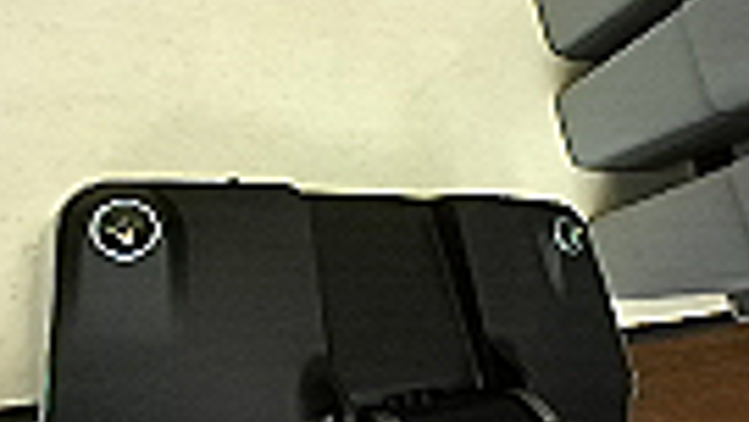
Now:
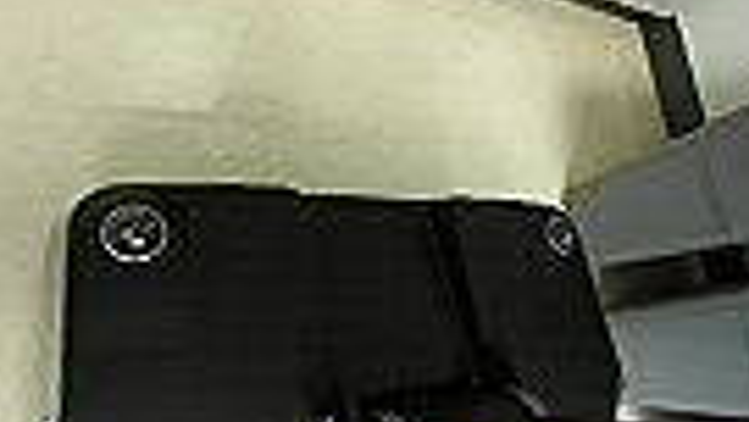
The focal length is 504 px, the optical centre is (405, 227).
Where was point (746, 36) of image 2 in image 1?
out of view
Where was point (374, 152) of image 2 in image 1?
[379, 150]
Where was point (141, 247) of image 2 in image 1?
[131, 241]
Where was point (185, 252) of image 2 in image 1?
[177, 247]
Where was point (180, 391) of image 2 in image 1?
[170, 391]
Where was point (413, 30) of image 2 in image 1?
[419, 26]
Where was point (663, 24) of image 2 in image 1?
hidden
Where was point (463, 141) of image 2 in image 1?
[470, 139]
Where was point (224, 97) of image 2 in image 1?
[226, 93]
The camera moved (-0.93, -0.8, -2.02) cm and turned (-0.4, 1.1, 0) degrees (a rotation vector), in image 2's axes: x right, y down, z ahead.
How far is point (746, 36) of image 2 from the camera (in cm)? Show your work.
In image 1: out of view, so can't triangulate
Depth ~ 133.9 cm
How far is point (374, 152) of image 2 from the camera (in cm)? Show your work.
In image 1: (379, 150)
Lens distortion: small
With the camera's turn undone = (379, 150) rotated by (0.4, -1.1, 0) degrees = (369, 146)
Shift in y = 146 - 152 = -6 px, too small to triangulate
Depth ~ 97.1 cm
